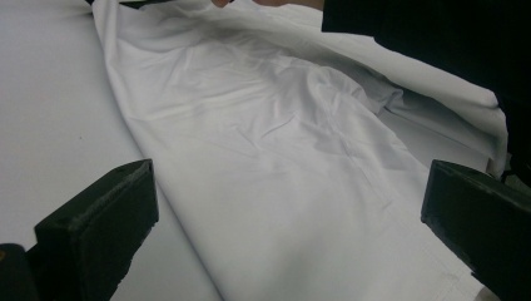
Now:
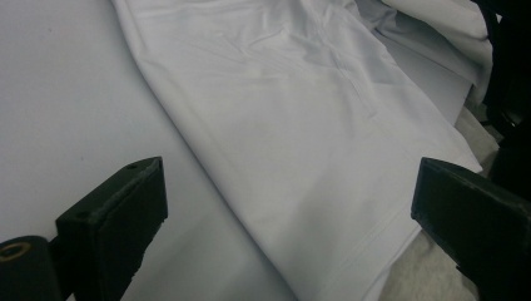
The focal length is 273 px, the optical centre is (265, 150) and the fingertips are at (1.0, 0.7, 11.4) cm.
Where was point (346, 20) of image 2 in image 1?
[354, 108]
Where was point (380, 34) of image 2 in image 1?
[389, 112]
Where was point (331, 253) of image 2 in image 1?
out of view
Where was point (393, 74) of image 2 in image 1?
[405, 160]
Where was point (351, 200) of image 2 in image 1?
out of view
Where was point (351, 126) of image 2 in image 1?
[364, 219]
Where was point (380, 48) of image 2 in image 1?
[389, 135]
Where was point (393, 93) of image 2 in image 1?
[406, 179]
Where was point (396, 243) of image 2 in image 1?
out of view
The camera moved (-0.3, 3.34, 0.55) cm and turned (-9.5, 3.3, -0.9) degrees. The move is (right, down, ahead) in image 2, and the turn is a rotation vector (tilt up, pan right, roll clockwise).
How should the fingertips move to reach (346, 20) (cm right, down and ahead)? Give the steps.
Same point in image 1: (354, 108)
Lens distortion: small
Corrected for the turn = (354, 108) rotated by (9.5, -3.3, 0.9) degrees = (341, 63)
Shift in y = 63 - 20 = 43 px
Pixels from centre = 63 - 150 = -87 px
Depth = (focal length * move down - pixels from centre * move ahead) / shift = (273 * 3.34 - (-87) * 0.55) / 43 = (911.82 - (-47.85)) / 43 = 959.67 / 43 = 22.3 cm
Right of the camera = (x - centre x) * depth / focal length = (346 - 265) * 22.3 / 273 = 6.6 cm
Down from the camera = (y - centre y) * depth / focal length = (20 - 150) * 22.3 / 273 = -10.6 cm
Offset = (right, down, depth) - fingertips = (6.6, -10.6, 22.3) - (1.0, 0.7, 11.4) = (5.6, -11.3, 10.9) cm
Would closing now pinch that exact spot? no
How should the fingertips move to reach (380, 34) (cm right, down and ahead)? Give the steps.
Same point in image 1: (389, 112)
Lens distortion: small
Corrected for the turn = (389, 112) rotated by (9.5, -3.3, 0.9) degrees = (376, 68)
Shift in y = 68 - 34 = 34 px
Pixels from centre = 68 - 150 = -82 px
Depth = (focal length * move down - pixels from centre * move ahead) / shift = (273 * 3.34 - (-82) * 0.55) / 34 = (911.82 - (-45.1)) / 34 = 956.92 / 34 = 28.1 cm
Right of the camera ~ 11.9 cm
Down from the camera ~ -12.1 cm
Offset = (right, down, depth) - fingertips = (11.9, -12.1, 28.1) - (1.0, 0.7, 11.4) = (10.9, -12.8, 16.7) cm
Would closing now pinch that exact spot? no
